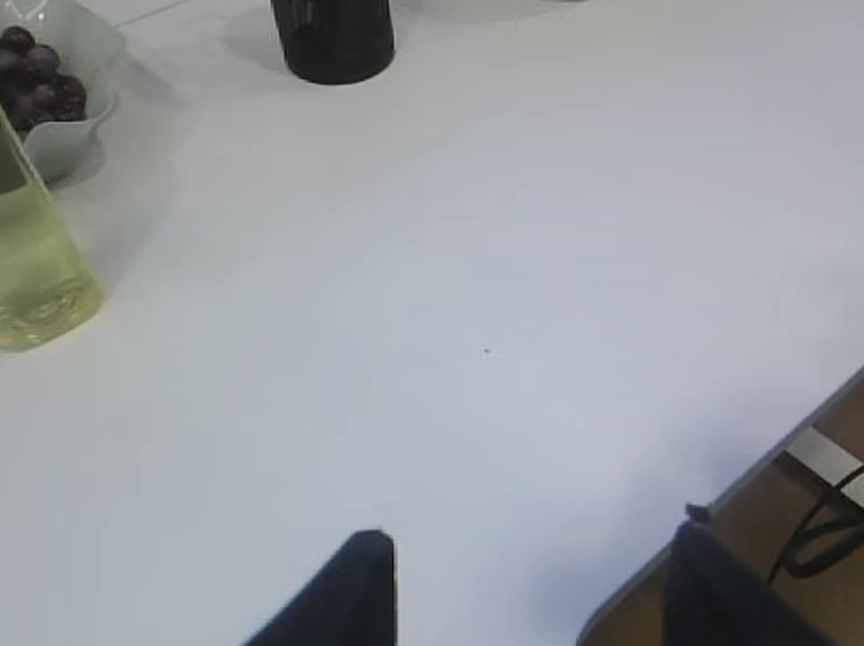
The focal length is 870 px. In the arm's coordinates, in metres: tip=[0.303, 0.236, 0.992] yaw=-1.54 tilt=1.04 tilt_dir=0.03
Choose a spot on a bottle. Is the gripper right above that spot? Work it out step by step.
Bottle: pixel (22, 277)
Where the gripper would land: below the picture
Error right in the picture ≈ -0.247 m
Error up in the picture ≈ 0.250 m
Picture right, in the arm's axes = (cos(yaw), sin(yaw)) = (cos(-1.54), sin(-1.54)) = (0.031, -1.000)
Picture up, in the arm's axes = (-sin(yaw), cos(yaw)) = (1.000, 0.031)
Move = error right × picture right + error up × picture up = -0.247 × (0.031, -1.000) + 0.250 × (1.000, 0.031) = (0.242, 0.255) m
New position = tip + move = (0.303, 0.236) + (0.242, 0.255) = (0.545, 0.491) m
Length of the move = √(0.242² + 0.255²) = 0.352 m
Lined up (within 0.02 m)? 0.352 ≥ 0.02, so no
